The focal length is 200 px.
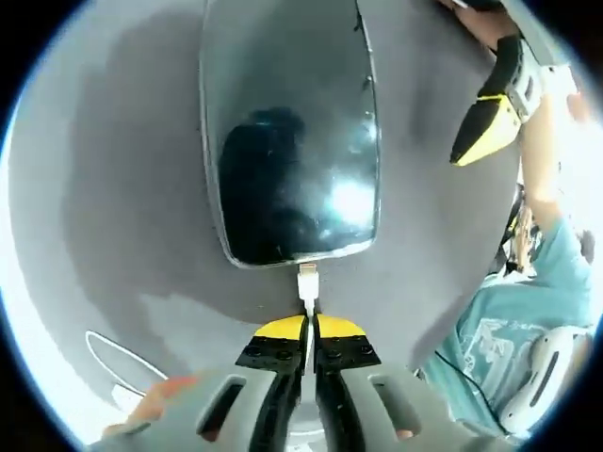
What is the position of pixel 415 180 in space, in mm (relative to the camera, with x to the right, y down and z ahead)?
(64, -27, 101)

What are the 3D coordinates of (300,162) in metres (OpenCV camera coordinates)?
(-0.003, -0.027, 0.080)

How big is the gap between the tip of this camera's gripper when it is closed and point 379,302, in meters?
0.06

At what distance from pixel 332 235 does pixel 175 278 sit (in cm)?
8.7

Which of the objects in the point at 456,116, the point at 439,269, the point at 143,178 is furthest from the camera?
the point at 439,269

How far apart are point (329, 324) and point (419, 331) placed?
0.477 feet

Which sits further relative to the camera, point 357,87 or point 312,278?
point 312,278

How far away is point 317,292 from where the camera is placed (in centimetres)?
10.4

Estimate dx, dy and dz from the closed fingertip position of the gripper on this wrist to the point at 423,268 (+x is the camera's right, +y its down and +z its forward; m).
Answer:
(0.090, -0.019, 0.004)

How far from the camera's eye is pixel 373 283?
0.12 metres

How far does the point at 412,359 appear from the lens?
19.5 cm

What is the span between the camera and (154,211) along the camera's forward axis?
76mm

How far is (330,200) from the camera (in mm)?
89

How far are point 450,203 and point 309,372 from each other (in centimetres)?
18.0

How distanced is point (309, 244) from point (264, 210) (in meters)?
0.03

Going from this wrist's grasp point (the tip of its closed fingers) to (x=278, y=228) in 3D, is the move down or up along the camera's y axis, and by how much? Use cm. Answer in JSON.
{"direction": "up", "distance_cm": 5.0}

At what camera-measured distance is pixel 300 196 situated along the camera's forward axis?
85mm

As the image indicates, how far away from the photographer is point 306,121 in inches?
2.93

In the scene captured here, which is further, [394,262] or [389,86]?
[394,262]

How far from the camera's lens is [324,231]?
93 millimetres

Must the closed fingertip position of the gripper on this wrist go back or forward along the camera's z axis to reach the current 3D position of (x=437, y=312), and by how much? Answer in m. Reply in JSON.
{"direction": "forward", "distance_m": 0.038}

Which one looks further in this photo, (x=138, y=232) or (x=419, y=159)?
(x=419, y=159)

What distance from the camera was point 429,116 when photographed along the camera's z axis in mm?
89

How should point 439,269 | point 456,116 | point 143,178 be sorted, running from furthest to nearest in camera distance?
1. point 439,269
2. point 456,116
3. point 143,178

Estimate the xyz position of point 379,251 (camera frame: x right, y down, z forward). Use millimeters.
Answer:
(43, 15, 112)

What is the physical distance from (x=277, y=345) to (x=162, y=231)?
7.6 centimetres

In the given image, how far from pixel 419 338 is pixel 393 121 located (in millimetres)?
218
